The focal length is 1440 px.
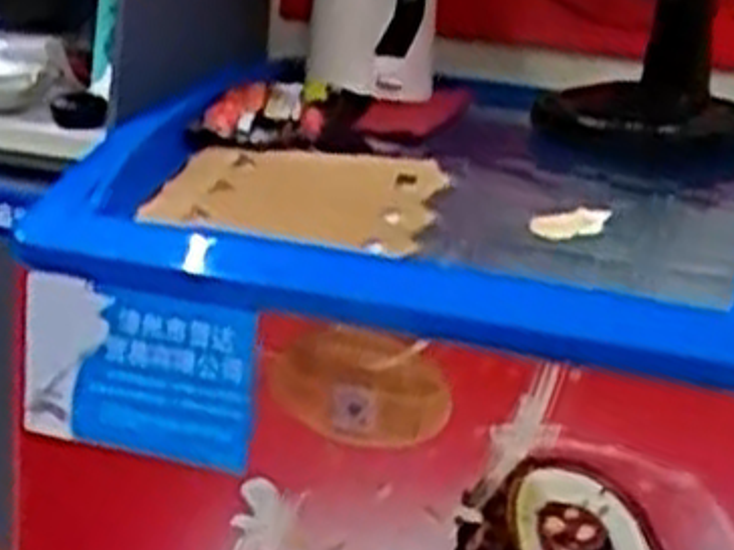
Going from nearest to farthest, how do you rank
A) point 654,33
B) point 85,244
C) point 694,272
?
point 85,244 → point 654,33 → point 694,272

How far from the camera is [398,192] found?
1.388m

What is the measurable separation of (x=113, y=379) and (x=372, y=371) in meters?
0.243

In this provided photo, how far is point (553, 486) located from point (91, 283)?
16.76 inches

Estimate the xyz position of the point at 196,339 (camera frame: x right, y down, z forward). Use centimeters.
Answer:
(-14.5, 5.5, 122.8)

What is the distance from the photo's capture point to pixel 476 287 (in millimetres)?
1125

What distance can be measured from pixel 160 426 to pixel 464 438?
276 mm

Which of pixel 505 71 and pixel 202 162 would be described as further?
pixel 505 71

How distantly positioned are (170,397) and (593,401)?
0.367 m

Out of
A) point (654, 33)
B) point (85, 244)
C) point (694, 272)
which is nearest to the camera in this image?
point (85, 244)

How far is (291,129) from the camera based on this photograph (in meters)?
1.394

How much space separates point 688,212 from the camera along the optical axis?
158.0 cm

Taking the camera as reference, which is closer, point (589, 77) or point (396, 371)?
point (396, 371)

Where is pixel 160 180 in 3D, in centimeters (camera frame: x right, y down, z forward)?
(-19.6, -9.0, 136.6)

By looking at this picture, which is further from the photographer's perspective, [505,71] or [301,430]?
[505,71]

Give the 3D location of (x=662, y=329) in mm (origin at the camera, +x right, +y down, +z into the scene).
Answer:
(226, 42, 1110)

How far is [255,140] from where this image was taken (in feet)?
4.598

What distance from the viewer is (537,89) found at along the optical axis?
167.5 cm

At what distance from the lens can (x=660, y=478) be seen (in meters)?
1.119

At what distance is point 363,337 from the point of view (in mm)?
1189

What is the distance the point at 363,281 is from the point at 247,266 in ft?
0.363

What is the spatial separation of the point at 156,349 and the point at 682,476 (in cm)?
45.1

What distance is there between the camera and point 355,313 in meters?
1.193
